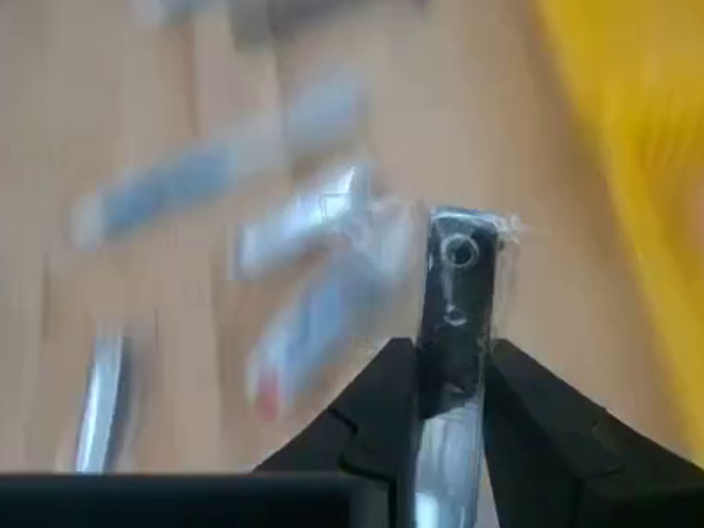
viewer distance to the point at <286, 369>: 0.25 meters.
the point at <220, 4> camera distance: 0.36 meters.
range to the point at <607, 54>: 0.28 meters.
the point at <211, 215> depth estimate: 0.31 meters.
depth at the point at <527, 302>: 0.25 meters.
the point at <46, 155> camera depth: 0.35 meters.
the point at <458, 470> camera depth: 0.10 meters.
